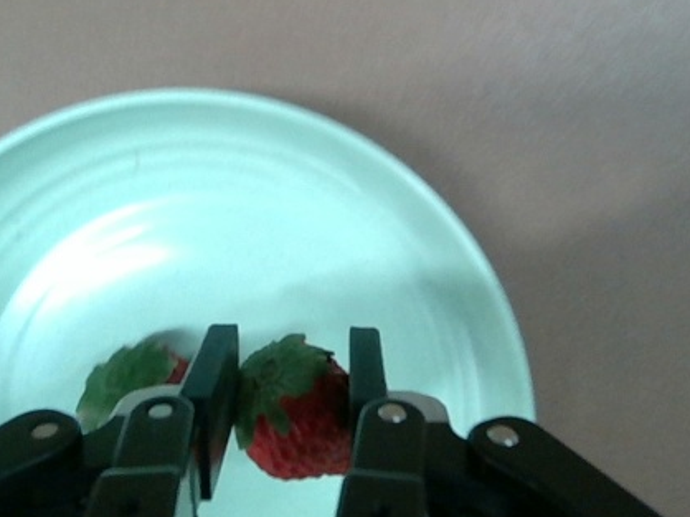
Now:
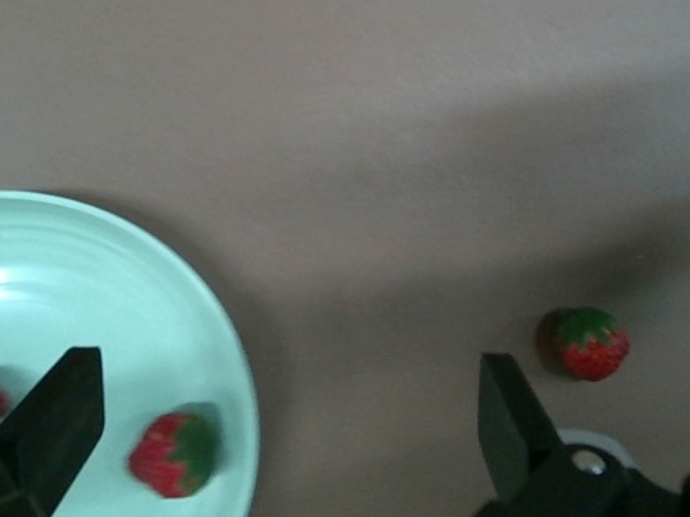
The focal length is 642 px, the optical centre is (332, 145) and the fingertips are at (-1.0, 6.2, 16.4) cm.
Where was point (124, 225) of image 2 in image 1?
[305, 118]
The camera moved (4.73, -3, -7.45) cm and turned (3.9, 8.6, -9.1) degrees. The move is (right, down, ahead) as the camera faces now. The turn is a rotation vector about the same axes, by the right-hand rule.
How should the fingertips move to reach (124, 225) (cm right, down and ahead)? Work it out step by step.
In image 1: (305, 118)
Lens distortion: small
Corrected for the turn = (305, 118) rotated by (-3.9, -8.6, 9.1) degrees = (209, 150)
Shift in x = 209 - 124 = 85 px
Pixels from centre = 209 - 332 = -123 px
Depth = (focal length * move right - pixels from centre * move ahead) / shift = (642 * 4.73 - (-123) * (-7.45)) / 85 = (3036.66 - 916.35) / 85 = 2120.31 / 85 = 24.9 cm
Right of the camera = (x - centre x) * depth / focal length = (124 - 332) * 24.9 / 642 = -8.1 cm
Down from the camera = (y - centre y) * depth / focal length = (225 - 145) * 24.9 / 642 = 3.1 cm
From the fingertips = (right, down, depth) - fingertips = (-8.1, 3.1, 24.9) - (-1.0, 6.2, 16.4) = (-7.1, -3.1, 8.5) cm
Would closing now pinch that exact spot? no
